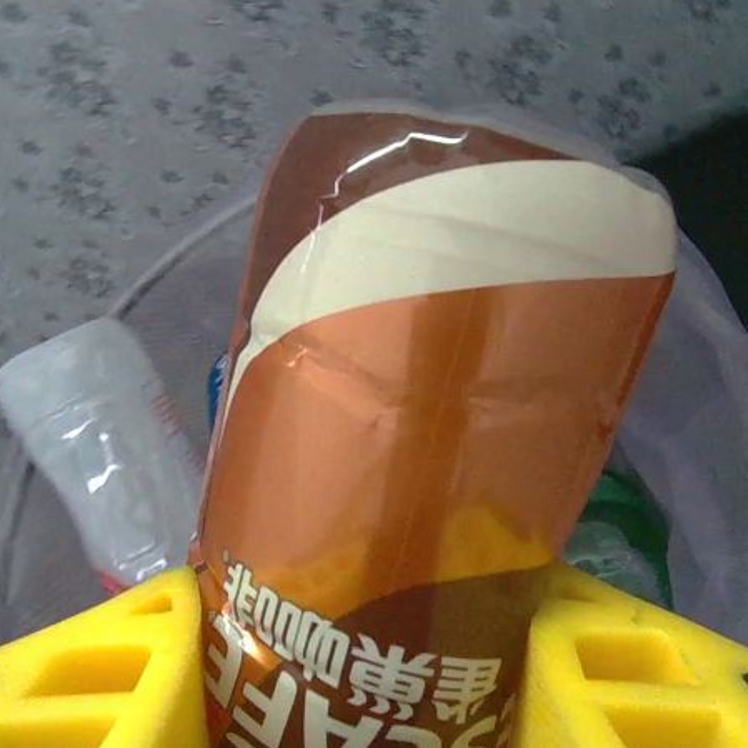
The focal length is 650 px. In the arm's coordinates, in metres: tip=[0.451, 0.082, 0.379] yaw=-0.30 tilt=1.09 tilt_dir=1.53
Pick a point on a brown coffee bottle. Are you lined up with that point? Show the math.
Brown coffee bottle: pixel (432, 392)
Going straight down, the gripper lands at: (357, 605)
Error right in the picture ≈ 0.026 m
Error up in the picture ≈ 0.010 m
Picture right, in the arm's axes = (cos(yaw), sin(yaw)) = (cos(-0.30), sin(-0.30)) = (0.955, -0.296)
Picture up, in the arm's axes = (-sin(yaw), cos(yaw)) = (0.296, 0.955)
Move = error right × picture right + error up × picture up = 0.026 × (0.955, -0.296) + 0.010 × (0.296, 0.955) = (0.028, 0.002) m
Target = tip + move = (0.451, 0.082) + (0.028, 0.002) = (0.479, 0.084) m
Length of the move = √(0.028² + 0.002²) = 0.028 m
Lined up (within 0.02 m)? 0.028 ≥ 0.02, so no
